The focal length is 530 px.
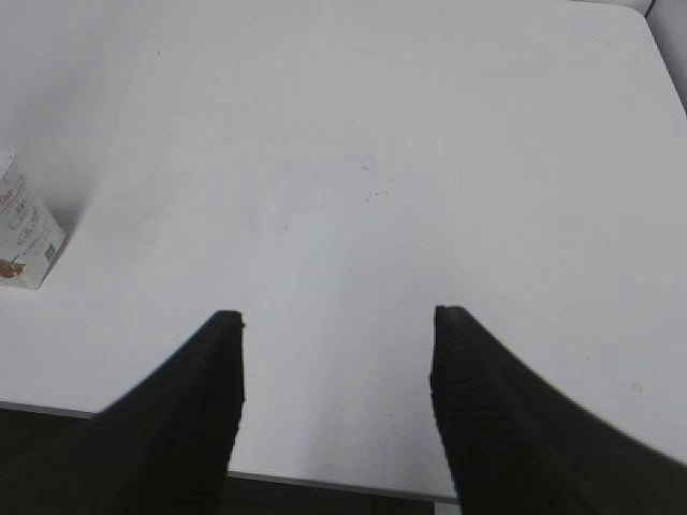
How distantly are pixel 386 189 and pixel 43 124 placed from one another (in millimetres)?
325

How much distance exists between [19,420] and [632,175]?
1.689 feet

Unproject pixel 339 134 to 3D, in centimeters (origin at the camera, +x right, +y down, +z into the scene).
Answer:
(-0.6, -9.8, 50.0)

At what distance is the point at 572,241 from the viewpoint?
1.412 feet

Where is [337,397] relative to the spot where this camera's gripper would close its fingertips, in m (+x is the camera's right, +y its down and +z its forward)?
(-0.004, 0.080, 0.227)

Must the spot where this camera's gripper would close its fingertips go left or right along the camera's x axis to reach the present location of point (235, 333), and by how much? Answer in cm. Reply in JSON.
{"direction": "left", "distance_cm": 2.1}

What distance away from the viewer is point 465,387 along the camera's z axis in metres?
0.097

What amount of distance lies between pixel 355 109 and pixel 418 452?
32.5 centimetres

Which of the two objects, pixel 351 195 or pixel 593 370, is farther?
pixel 351 195

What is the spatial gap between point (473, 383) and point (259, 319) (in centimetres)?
30.3

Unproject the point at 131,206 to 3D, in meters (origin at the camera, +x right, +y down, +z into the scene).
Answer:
(-0.178, -0.026, 0.439)

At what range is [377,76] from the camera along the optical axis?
0.554m

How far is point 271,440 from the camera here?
13.01 inches

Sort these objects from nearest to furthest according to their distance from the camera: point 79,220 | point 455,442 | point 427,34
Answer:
point 455,442
point 79,220
point 427,34

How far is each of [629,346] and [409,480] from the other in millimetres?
186

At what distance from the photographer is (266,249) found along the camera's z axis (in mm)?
418

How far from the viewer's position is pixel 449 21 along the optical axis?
2.030 feet

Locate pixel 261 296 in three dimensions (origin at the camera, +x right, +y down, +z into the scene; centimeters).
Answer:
(-6.3, 4.4, 39.1)

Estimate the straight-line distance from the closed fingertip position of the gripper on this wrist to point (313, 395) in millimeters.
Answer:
241

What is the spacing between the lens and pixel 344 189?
0.458 metres

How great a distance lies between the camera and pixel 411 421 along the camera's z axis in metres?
0.340

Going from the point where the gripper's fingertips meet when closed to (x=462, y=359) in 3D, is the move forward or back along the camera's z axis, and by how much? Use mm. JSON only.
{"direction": "back", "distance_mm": 23}

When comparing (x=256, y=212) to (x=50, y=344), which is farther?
(x=256, y=212)

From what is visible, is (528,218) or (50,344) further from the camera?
(528,218)

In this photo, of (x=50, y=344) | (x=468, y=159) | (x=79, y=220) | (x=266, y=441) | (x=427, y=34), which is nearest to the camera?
(x=266, y=441)

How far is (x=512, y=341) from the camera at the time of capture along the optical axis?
37.6cm

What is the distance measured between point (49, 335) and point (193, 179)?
0.545 feet
